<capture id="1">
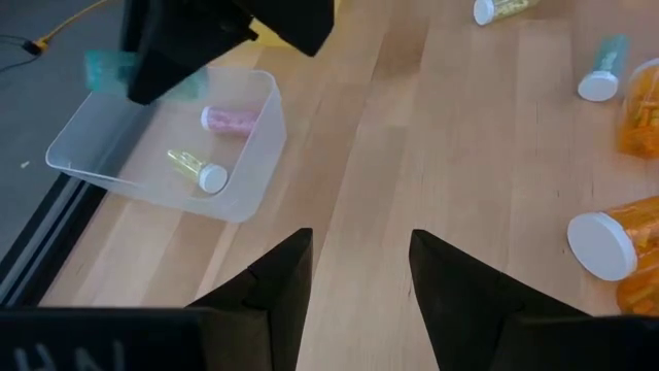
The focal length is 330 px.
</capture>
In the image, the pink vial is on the left.
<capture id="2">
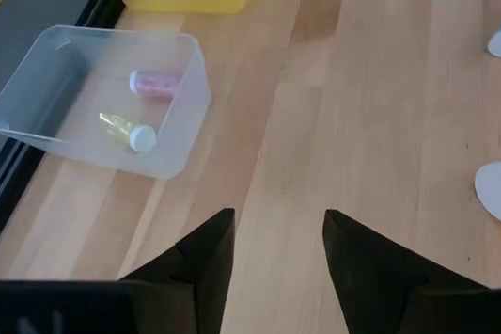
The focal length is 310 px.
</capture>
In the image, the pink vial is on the left.
